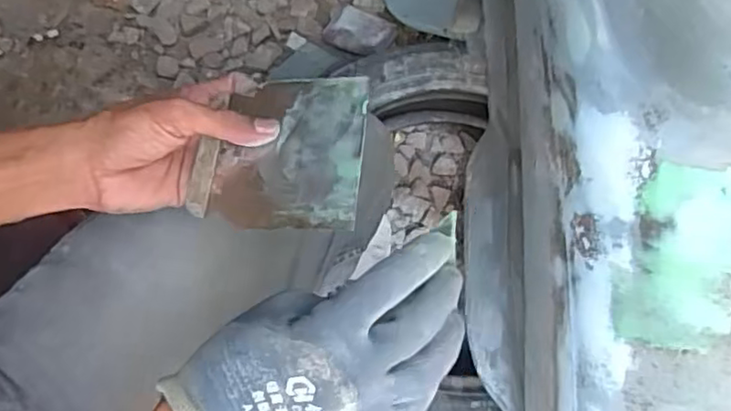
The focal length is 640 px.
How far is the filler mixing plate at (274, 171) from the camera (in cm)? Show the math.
Edges: (195, 157), (362, 157)
True size ~ 11.6 cm
Size in the image = 362 - 195 = 167 px
Depth = focal length * true size / size in the image = 640 * 11.6 / 167 = 44.5 cm
